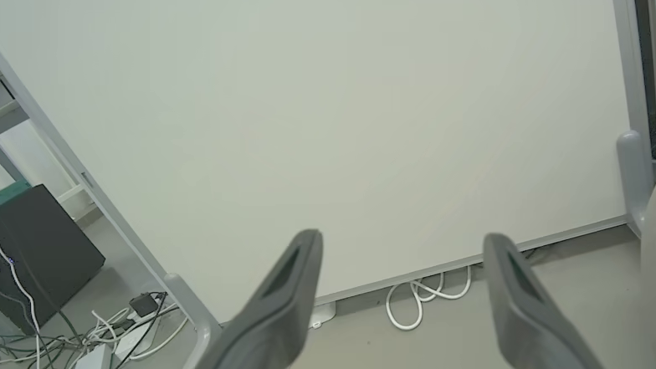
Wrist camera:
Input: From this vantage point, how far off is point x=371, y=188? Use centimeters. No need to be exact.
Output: about 76 centimeters
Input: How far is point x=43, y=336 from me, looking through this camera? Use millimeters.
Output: about 1655 millimeters
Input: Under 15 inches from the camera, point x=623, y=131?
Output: no
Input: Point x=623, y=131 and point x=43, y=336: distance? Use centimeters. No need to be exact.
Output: about 198 centimeters
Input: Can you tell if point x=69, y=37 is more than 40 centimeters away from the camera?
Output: yes
